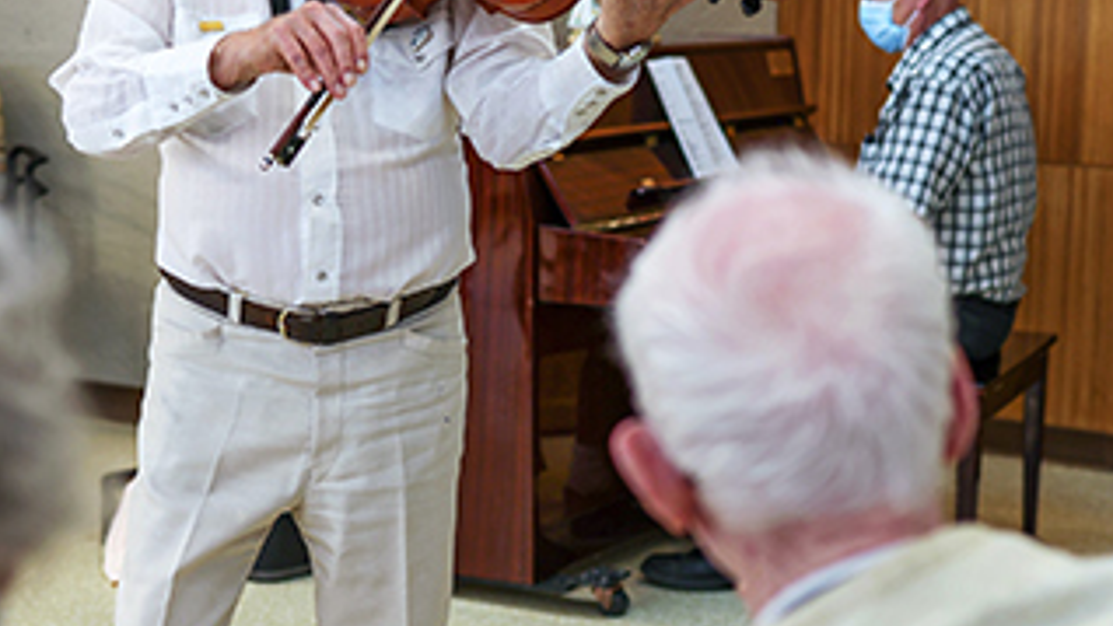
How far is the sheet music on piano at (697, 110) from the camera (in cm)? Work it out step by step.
Edge pixels: (664, 56), (718, 175)
Real size ≈ 28.6 cm
Size in pixels = √((718 - 664)² + (175 - 56)²) = 131 px
Focal length ≈ 2000 px
Distance = focal length × real size / size in pixels = 2000 × 28.6 / 131 = 436.6 cm
